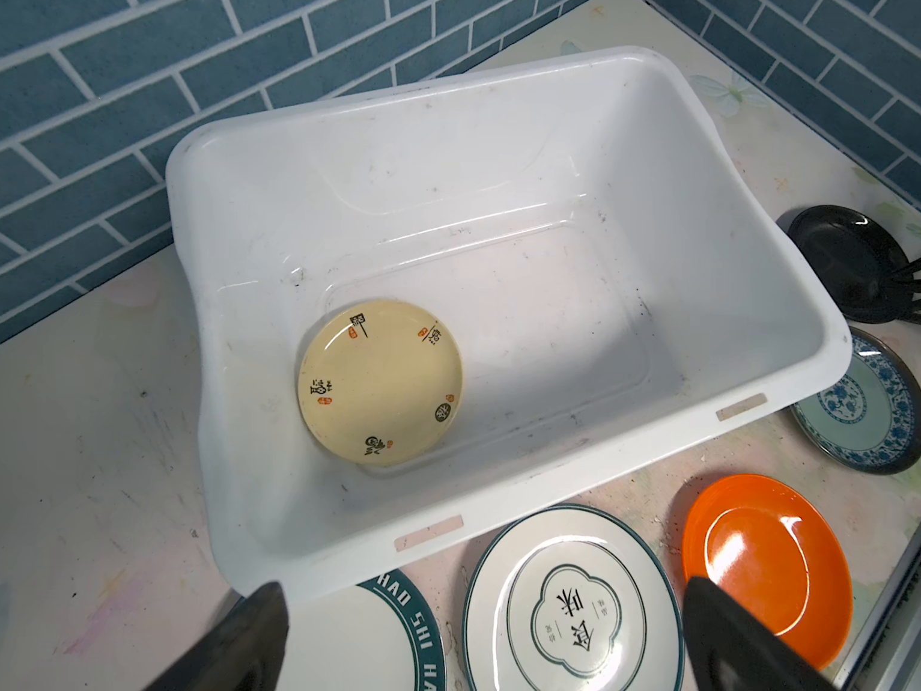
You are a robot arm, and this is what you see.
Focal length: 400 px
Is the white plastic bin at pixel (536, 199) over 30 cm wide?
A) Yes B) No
A
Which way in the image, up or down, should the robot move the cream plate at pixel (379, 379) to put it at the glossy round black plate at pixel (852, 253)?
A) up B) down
A
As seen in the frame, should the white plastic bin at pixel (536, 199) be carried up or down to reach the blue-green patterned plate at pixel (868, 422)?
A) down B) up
A
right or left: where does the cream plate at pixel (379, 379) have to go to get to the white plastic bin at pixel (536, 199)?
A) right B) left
A
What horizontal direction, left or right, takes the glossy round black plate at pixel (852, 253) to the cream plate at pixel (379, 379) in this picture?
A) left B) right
A
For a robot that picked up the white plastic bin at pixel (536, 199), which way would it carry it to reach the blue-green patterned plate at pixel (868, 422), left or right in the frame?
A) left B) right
B
